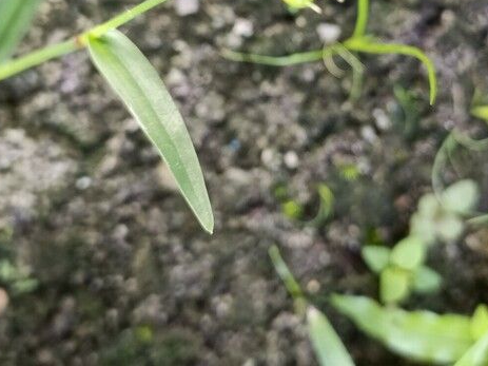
Say the depth of the grass blade at <154, 114>. Use centimetres. Tell me briefly. -> That's 15.0 cm.
What is the real-world size of the grass blade at <154, 114> at its longest? Use centimetres. Tell me briefly. -> Maybe 2.6 cm.
